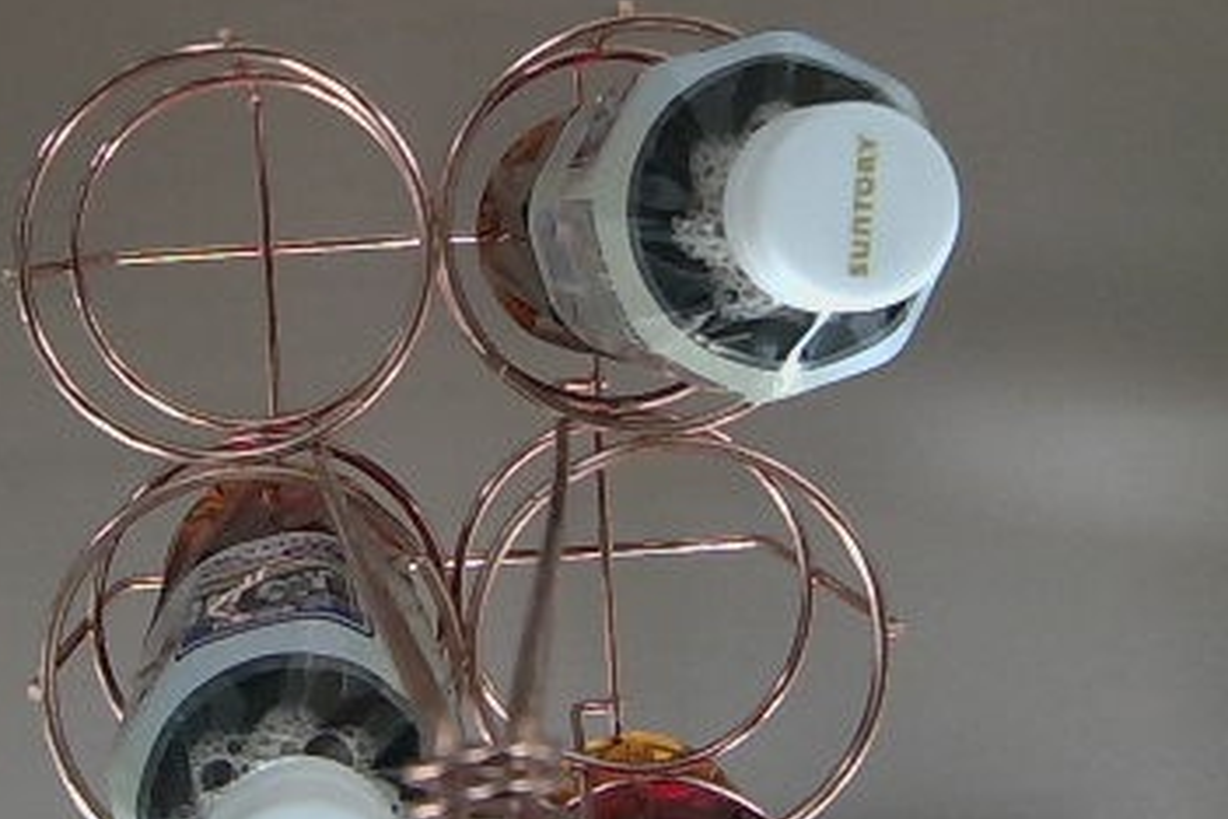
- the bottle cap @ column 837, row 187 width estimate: 0.036 m
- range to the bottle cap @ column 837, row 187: 0.254 m
